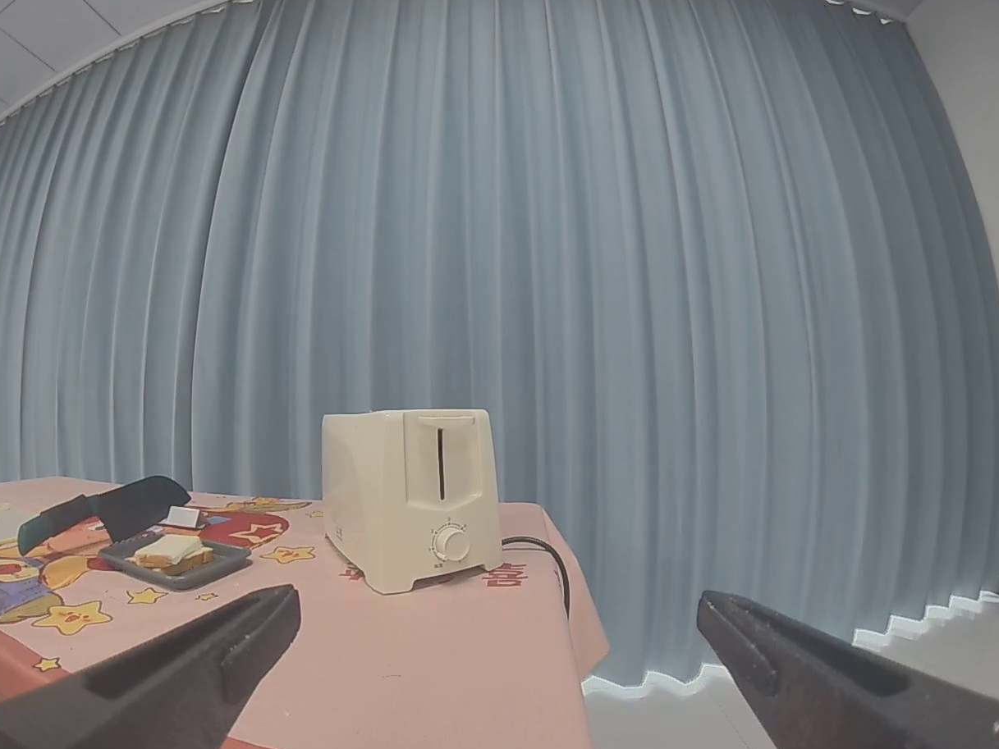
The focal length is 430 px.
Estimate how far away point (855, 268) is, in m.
1.210
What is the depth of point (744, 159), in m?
1.267
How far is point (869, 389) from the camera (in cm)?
119.2
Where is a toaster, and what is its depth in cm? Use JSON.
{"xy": [411, 500], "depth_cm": 36.4}
